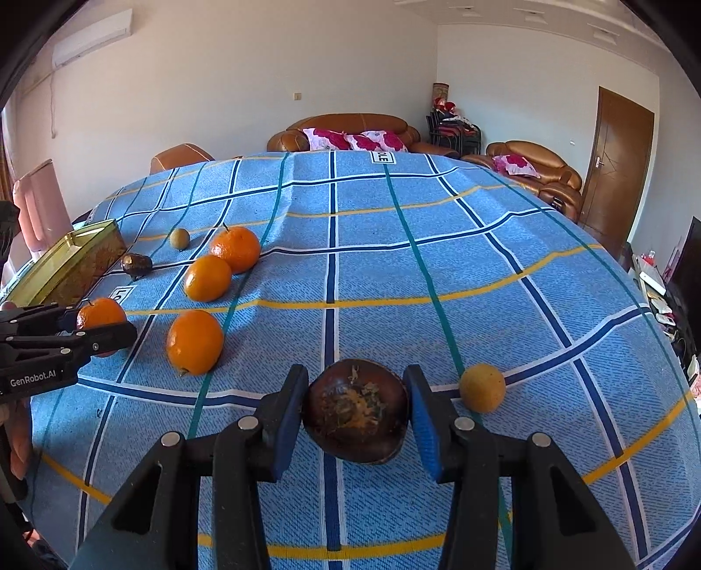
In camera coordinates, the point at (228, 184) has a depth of 35.7 centimeters.
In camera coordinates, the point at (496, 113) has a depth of 278.5 centimeters.
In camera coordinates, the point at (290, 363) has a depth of 15.8 centimeters.
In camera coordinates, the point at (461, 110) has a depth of 315.1 centimeters.
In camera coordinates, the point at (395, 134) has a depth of 280.9 centimeters.
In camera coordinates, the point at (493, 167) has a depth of 253.0 centimeters.
